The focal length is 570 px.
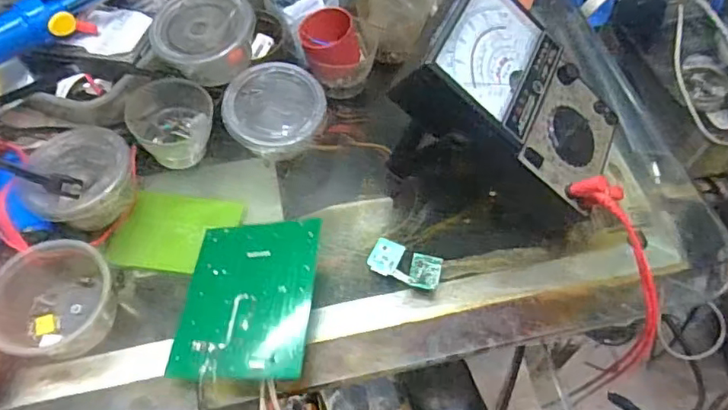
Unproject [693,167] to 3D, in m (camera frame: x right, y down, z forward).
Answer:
(0.361, -0.041, 0.620)

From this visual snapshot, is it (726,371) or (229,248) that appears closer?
(229,248)

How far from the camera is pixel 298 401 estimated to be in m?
0.47

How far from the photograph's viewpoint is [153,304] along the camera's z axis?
0.44 meters

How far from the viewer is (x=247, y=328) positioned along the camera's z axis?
0.36m

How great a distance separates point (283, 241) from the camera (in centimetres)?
39.5

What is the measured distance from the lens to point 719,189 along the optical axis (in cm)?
65.6

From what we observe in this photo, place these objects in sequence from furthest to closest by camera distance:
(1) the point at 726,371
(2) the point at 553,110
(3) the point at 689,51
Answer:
(1) the point at 726,371 → (3) the point at 689,51 → (2) the point at 553,110

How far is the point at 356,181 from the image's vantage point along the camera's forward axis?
578 mm

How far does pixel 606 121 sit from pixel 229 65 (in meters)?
0.30

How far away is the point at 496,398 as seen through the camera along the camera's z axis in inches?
19.17

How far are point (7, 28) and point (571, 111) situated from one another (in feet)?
1.38

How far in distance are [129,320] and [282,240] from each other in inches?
5.64

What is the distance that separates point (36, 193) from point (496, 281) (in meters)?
0.34

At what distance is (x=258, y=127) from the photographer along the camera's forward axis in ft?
1.48

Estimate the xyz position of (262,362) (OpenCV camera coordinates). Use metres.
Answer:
(-0.062, 0.096, 0.347)

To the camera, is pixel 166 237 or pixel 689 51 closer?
pixel 166 237

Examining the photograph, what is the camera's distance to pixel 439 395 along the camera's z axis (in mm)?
457

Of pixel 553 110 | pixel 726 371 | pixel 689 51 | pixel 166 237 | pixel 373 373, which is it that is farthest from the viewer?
pixel 726 371

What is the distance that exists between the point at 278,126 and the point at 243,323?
6.46 inches

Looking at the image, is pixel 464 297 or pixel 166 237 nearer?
pixel 464 297

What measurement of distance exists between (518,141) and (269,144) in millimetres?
193

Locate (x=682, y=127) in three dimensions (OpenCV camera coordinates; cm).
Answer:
(33.9, -8.2, 60.1)
